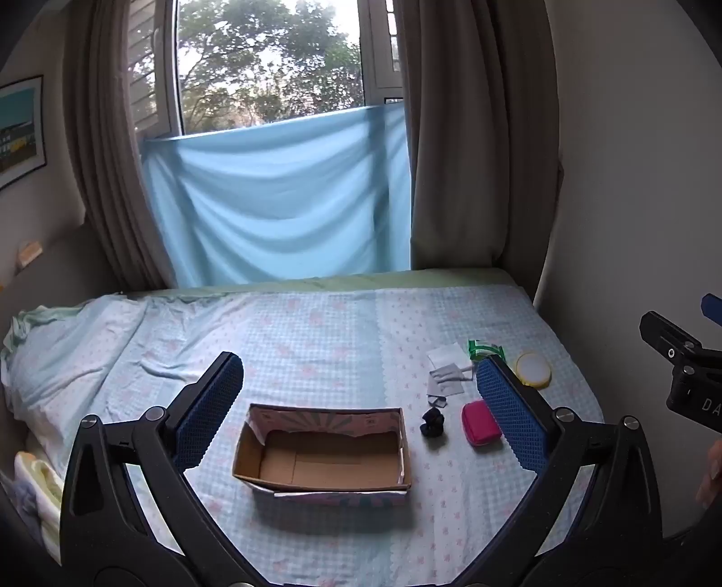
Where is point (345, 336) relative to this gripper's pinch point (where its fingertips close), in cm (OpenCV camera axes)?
(-4.7, 13.9, 67.8)

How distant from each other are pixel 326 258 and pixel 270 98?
0.776m

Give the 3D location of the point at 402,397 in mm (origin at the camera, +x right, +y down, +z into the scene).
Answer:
(99, 288, 620)

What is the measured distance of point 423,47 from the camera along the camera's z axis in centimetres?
64.2

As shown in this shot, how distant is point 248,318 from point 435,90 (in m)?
0.980

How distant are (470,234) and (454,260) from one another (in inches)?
5.19

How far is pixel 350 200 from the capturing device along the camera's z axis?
114.7cm

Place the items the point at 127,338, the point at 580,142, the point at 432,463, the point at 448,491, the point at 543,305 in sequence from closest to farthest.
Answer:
the point at 448,491, the point at 432,463, the point at 580,142, the point at 127,338, the point at 543,305

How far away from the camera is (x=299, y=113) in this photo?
97.9cm

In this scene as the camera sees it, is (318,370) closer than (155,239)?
Yes

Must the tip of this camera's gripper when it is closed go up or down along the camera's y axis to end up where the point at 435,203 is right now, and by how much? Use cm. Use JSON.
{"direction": "up", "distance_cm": 29.3}

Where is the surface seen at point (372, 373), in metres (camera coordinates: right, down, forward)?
(0.028, 0.248, 0.690)

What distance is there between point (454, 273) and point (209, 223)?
1.125 m

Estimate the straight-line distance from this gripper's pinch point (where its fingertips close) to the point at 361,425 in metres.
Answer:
0.470

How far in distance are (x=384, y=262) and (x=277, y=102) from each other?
2.835 ft

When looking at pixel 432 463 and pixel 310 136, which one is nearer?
pixel 432 463

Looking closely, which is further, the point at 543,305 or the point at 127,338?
the point at 543,305

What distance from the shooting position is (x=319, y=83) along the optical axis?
923 mm

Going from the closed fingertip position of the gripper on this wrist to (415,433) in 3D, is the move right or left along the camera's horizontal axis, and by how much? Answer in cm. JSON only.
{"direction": "right", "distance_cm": 11.8}

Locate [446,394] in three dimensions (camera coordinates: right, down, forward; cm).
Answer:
(20.6, 28.4, 60.9)

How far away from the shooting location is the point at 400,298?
3.029 ft

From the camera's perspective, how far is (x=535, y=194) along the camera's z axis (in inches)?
33.85

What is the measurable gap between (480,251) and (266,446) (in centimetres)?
96.2

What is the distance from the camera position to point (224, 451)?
0.495m

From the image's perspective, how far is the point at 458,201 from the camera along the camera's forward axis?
3.002 ft

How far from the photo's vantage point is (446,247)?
40.53 inches

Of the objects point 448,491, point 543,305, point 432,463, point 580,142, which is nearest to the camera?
point 448,491
